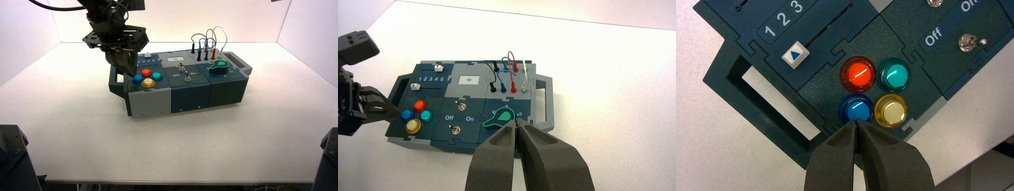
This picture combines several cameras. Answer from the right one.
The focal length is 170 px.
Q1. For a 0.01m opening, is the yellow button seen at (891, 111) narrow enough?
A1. nope

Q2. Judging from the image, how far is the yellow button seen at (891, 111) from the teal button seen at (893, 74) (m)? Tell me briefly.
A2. Looks like 0.033m.

